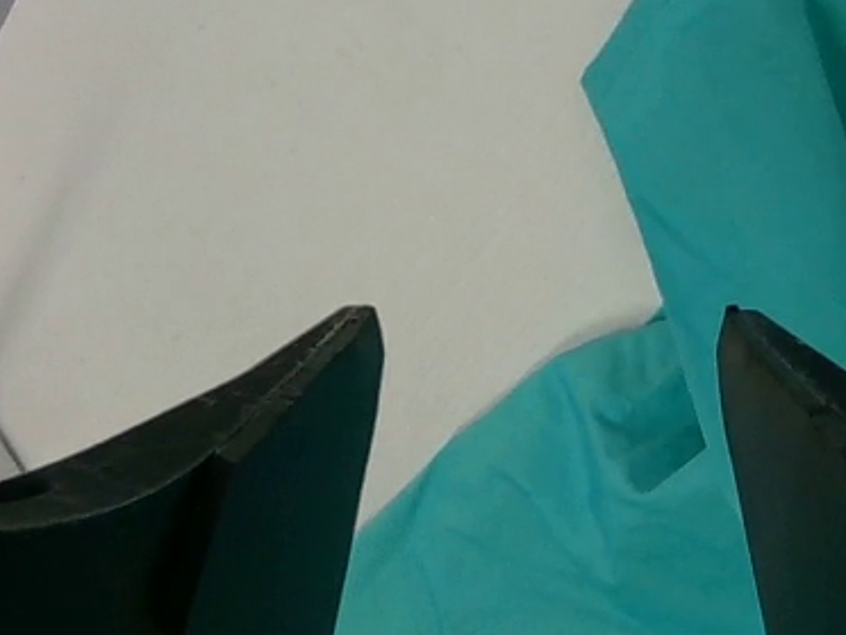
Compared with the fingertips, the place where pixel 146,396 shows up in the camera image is lower.
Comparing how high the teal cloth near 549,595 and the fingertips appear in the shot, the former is lower.
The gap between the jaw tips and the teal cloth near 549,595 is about 25.9 centimetres.
